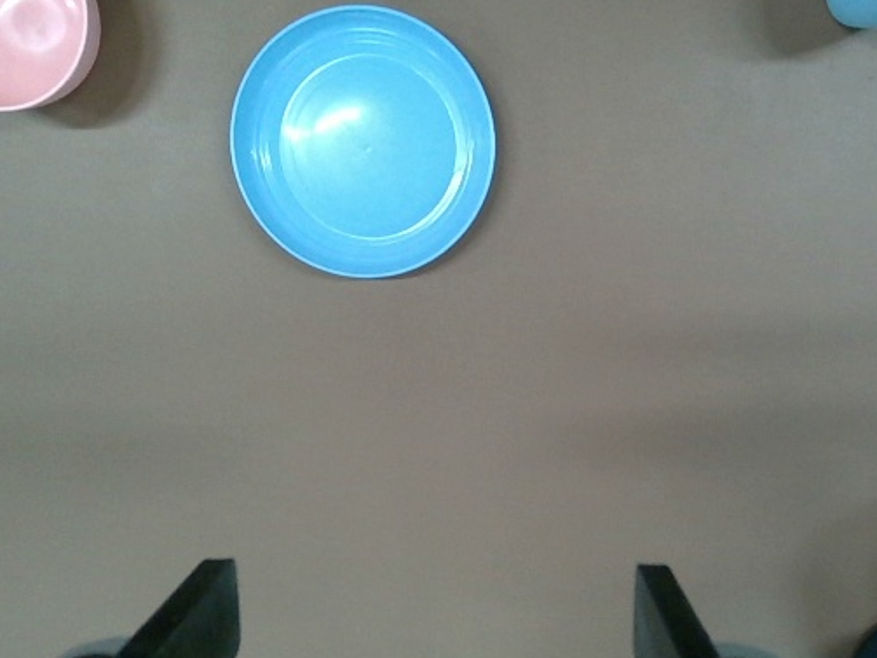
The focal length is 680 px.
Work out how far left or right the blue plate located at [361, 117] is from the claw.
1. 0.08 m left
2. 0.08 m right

1.

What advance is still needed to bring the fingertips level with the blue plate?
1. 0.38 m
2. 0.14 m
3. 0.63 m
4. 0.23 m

1.

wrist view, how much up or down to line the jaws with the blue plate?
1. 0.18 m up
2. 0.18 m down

1.

